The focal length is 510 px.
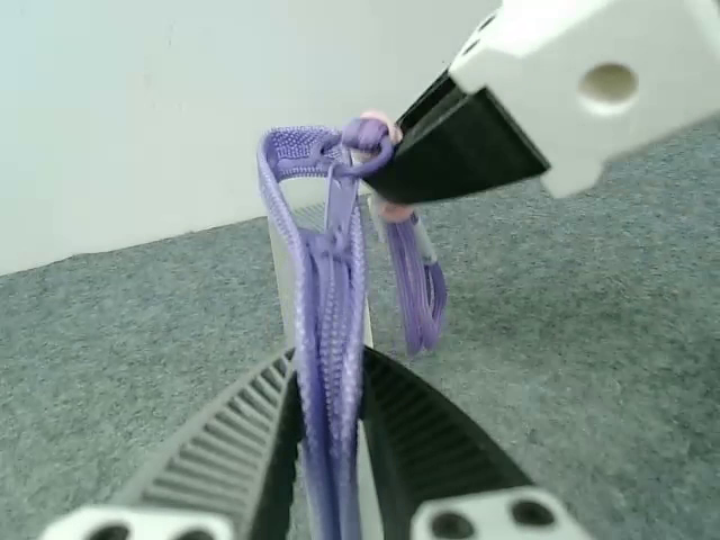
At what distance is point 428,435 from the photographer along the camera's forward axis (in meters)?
0.100

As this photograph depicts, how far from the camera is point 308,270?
0.418 ft

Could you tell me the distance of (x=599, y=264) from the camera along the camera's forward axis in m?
0.449

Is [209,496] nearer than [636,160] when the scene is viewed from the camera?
Yes

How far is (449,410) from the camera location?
0.353 ft

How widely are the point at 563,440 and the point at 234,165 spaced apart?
14.88 inches

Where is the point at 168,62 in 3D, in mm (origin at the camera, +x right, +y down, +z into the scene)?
(-162, -178, 437)

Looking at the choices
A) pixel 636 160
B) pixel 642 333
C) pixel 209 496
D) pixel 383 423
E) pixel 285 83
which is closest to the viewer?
pixel 209 496

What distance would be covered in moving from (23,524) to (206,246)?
278mm

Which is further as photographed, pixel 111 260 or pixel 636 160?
pixel 636 160

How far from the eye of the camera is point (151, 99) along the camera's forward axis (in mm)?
448

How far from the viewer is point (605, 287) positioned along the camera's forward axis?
1.395 ft

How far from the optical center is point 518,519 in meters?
0.078

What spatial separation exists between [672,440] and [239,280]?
346 mm

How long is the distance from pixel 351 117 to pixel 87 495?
0.397m

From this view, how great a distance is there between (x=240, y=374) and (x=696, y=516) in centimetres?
29.0

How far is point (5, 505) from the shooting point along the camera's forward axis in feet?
0.968

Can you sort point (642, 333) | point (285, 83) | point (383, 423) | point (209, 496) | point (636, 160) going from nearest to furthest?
point (209, 496)
point (383, 423)
point (642, 333)
point (285, 83)
point (636, 160)

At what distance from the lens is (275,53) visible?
1.522ft

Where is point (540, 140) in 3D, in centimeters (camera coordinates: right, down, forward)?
(4.1, -2.9, 11.5)

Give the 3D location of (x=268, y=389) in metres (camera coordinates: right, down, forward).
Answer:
(-0.020, 0.027, 0.114)

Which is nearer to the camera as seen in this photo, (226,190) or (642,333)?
(642,333)

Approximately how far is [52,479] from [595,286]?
1.372ft
